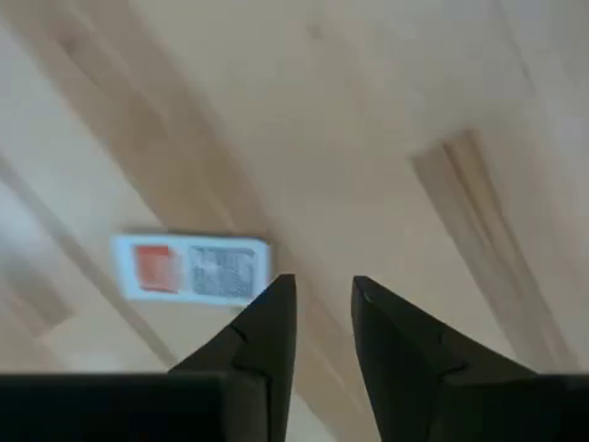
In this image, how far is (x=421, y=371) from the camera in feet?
0.210

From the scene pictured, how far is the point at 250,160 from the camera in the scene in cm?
13.7

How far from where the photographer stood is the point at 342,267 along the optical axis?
0.492ft

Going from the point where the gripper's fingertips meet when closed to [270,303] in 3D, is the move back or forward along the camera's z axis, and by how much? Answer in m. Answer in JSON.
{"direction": "back", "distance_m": 0.024}

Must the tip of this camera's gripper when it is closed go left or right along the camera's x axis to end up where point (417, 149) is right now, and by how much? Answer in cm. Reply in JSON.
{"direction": "right", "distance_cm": 3.2}

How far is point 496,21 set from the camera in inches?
4.57

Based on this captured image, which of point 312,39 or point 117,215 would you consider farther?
point 117,215

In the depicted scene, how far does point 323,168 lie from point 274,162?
0.017 metres

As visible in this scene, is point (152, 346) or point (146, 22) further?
point (152, 346)

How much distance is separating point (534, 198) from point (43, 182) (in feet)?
0.574

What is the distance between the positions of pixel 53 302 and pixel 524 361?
19.6 centimetres

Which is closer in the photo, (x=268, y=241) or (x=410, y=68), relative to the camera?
(x=410, y=68)

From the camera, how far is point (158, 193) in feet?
0.474

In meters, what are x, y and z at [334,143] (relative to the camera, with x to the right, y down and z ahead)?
(0.013, -0.026, 0.133)

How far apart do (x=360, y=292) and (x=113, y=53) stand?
0.108 m

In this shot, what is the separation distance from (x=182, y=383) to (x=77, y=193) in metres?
0.135

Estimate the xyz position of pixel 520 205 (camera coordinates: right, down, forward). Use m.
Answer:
(0.077, -0.005, 0.136)

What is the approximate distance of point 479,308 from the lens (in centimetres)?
15.2

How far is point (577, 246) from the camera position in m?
0.140

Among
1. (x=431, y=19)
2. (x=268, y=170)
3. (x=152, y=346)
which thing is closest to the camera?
(x=431, y=19)

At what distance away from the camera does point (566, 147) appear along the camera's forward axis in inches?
5.03

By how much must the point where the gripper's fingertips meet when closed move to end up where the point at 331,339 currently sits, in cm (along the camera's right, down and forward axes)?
(0.7, 3.0, 5.4)

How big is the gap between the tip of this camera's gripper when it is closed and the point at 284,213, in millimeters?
42

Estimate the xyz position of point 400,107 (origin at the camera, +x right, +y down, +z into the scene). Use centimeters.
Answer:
(3.4, -3.6, 12.7)

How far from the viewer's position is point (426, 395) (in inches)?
2.46

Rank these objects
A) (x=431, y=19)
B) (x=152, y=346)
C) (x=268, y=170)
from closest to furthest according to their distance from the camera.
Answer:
(x=431, y=19)
(x=268, y=170)
(x=152, y=346)

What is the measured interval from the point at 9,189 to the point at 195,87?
85 mm
